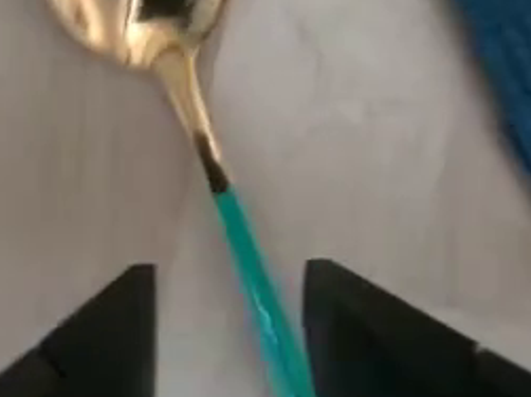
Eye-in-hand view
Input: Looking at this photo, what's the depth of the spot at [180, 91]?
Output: Around 127 millimeters.
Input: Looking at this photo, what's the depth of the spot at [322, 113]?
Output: Around 133 millimeters.
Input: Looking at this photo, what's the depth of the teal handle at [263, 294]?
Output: Around 137 millimeters.
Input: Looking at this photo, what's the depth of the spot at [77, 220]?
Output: Around 128 millimeters.
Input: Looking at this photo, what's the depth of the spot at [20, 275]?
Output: Around 128 millimeters.
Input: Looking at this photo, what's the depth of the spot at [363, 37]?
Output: Around 131 millimeters.
